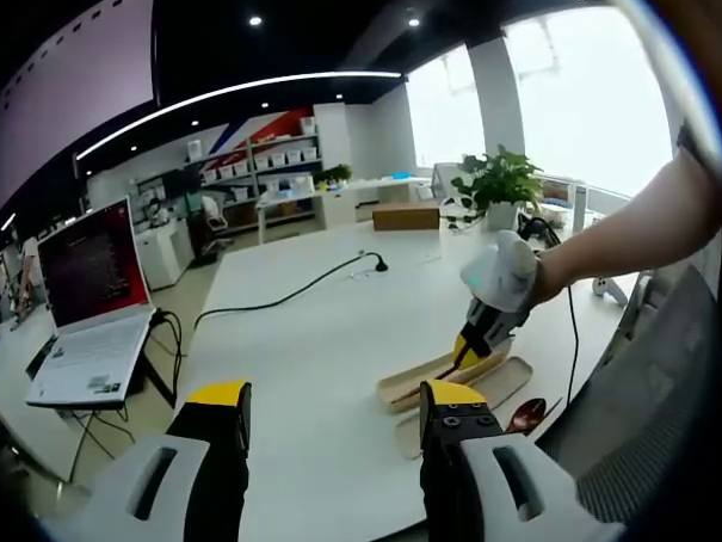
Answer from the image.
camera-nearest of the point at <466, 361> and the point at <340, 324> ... point at <466, 361>
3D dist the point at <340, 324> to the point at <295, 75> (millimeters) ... 4563
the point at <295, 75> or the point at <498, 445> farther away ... point at <295, 75>
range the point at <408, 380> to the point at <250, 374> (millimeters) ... 274
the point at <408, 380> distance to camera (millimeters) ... 352
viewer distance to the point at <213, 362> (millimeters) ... 422
